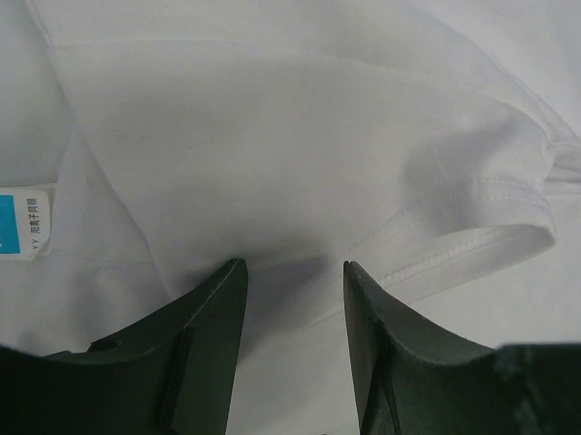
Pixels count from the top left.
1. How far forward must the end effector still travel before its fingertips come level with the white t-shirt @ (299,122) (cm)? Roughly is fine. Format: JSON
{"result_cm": 4}
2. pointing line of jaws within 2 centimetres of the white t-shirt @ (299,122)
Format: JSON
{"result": false}
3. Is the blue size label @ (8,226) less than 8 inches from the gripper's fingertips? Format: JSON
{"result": true}
